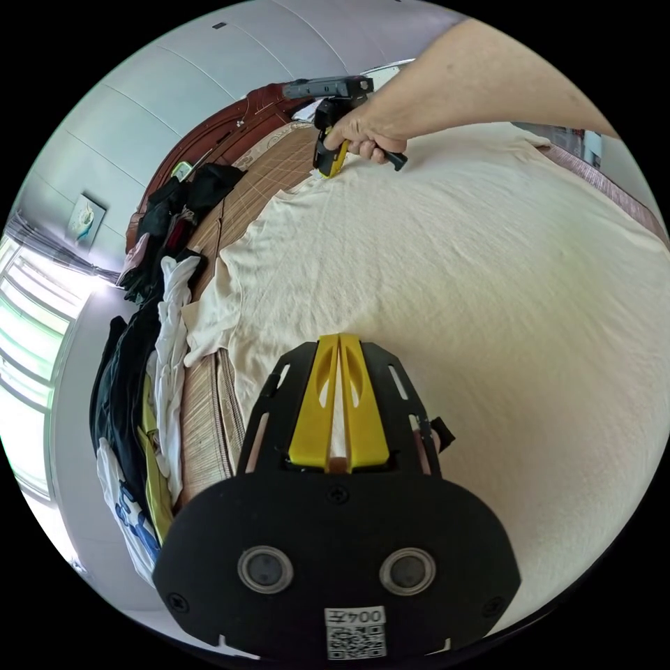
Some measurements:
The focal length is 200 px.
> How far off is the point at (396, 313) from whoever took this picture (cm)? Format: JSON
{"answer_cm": 17.3}
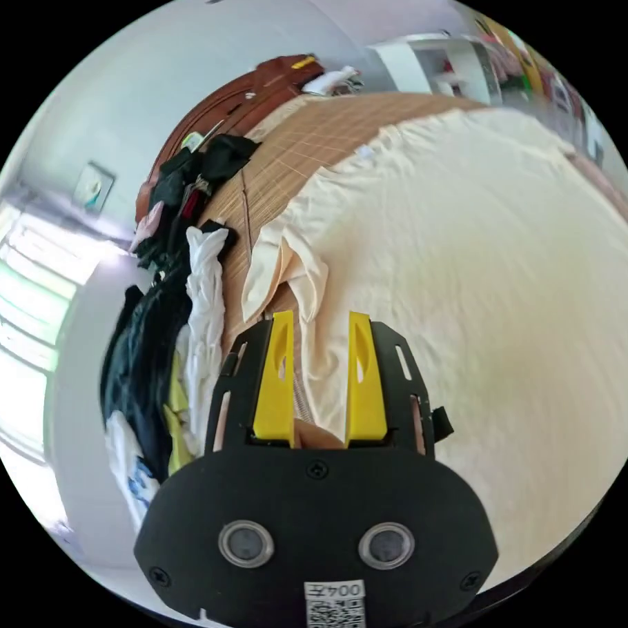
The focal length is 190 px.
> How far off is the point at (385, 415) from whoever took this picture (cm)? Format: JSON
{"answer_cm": 6.5}
